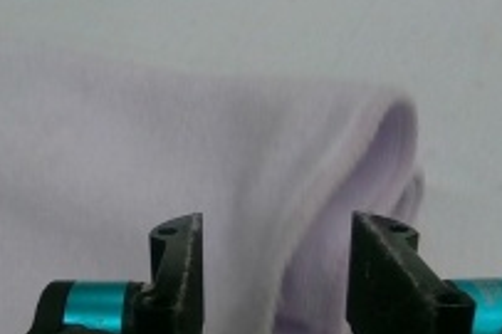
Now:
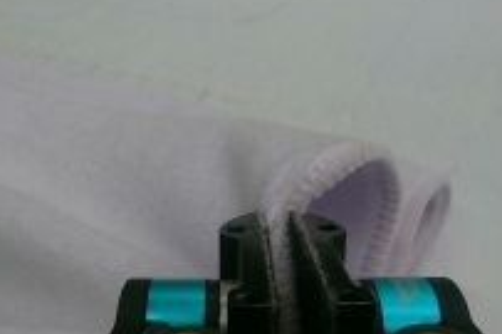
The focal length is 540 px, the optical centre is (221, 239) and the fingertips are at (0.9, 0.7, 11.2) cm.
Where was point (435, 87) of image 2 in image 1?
[409, 59]
